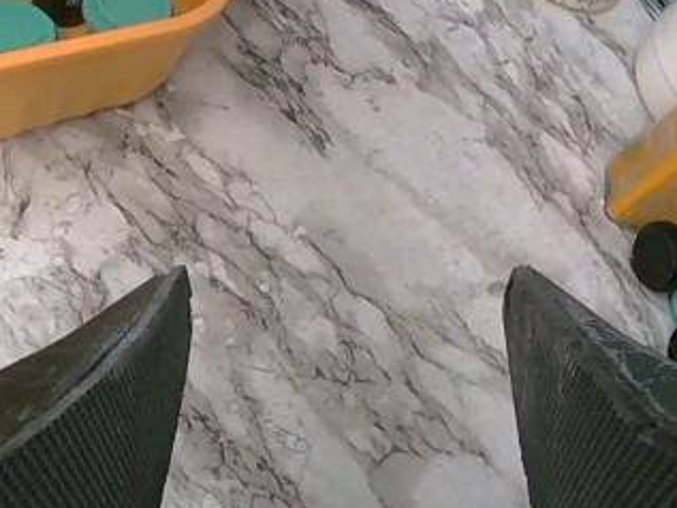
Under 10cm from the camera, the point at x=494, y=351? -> no
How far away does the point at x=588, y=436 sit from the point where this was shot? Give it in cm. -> roughly 9.7cm
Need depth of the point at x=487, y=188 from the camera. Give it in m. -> roughly 0.422m
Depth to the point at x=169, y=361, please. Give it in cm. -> roughly 13.4cm
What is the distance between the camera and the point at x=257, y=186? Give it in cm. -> roughly 36.3cm
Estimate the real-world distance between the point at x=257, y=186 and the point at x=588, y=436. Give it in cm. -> roughly 27.8cm
